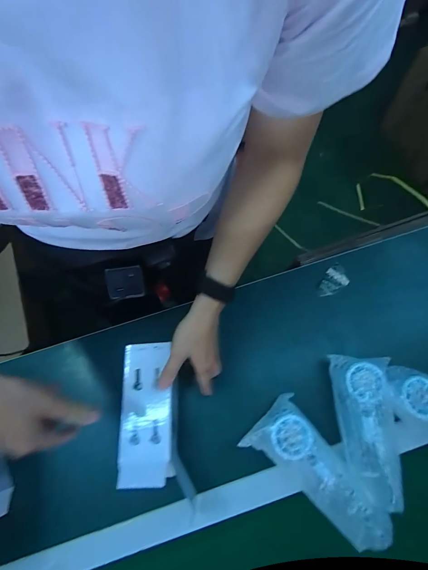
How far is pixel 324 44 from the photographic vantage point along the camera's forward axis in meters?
0.177

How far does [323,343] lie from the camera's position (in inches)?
20.63

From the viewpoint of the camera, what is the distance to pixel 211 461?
46.3cm

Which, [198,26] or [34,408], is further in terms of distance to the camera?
[34,408]

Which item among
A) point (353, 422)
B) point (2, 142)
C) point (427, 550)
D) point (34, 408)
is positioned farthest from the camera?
point (427, 550)

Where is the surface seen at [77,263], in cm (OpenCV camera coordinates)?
(-59.3, -9.2, 126.3)

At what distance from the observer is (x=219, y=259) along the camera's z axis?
1.258ft

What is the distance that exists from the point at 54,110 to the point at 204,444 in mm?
486

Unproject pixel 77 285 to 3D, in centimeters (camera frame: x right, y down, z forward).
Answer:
(-59.0, 0.3, 125.7)

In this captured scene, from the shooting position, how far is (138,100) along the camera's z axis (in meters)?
0.148

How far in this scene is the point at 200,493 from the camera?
0.433 meters

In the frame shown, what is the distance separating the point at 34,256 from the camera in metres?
1.176

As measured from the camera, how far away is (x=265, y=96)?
20.7cm

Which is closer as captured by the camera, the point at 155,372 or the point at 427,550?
the point at 155,372

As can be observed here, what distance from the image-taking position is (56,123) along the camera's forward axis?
0.161 m

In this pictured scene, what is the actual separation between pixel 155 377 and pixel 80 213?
0.999 feet

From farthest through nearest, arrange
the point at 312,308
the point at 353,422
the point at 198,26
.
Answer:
the point at 312,308 → the point at 353,422 → the point at 198,26

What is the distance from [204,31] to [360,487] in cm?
49.6

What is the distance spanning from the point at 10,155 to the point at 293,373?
49.9 cm

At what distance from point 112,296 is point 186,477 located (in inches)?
11.83

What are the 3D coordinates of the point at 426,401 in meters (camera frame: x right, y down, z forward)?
(0.301, 0.165, 0.410)

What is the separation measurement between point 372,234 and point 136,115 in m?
0.585

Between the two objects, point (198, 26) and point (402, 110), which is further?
point (402, 110)
